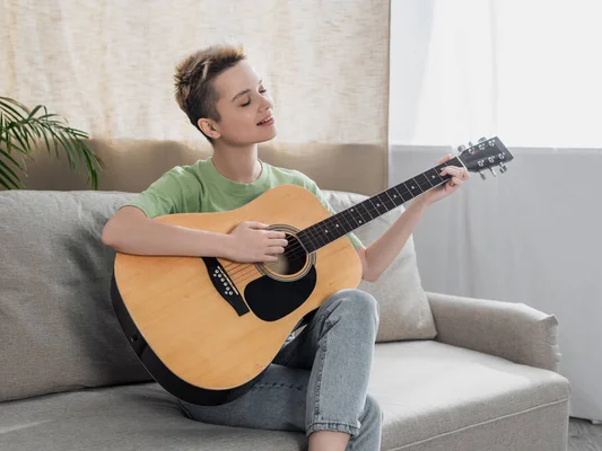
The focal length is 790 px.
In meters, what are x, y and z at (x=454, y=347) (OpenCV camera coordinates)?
(0.45, 0.36, 2.29)

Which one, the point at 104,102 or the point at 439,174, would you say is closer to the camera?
the point at 439,174

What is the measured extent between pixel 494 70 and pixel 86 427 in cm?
194

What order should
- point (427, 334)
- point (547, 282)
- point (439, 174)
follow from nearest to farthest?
point (439, 174) → point (427, 334) → point (547, 282)

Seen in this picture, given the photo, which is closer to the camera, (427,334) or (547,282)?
(427,334)

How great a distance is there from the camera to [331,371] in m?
1.49

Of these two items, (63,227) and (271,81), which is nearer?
(63,227)

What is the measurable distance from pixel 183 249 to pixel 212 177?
0.27m

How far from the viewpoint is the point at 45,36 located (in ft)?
8.46

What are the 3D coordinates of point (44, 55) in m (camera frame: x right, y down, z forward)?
(-0.85, -0.56, 2.59)

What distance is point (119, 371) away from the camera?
6.13 feet

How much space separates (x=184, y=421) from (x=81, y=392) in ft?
1.02

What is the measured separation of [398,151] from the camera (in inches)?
117

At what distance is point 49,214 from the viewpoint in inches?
73.4

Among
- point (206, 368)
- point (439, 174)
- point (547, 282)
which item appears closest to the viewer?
point (206, 368)

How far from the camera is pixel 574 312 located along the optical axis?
9.13 feet

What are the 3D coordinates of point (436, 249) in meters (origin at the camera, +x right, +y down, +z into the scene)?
(0.51, 0.09, 2.99)

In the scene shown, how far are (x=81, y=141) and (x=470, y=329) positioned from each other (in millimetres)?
1326

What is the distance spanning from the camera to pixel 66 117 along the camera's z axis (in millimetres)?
2633

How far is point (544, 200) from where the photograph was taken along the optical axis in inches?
110

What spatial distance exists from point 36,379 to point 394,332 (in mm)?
1046

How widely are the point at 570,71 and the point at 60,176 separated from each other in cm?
179

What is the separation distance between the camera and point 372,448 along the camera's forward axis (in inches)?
59.2
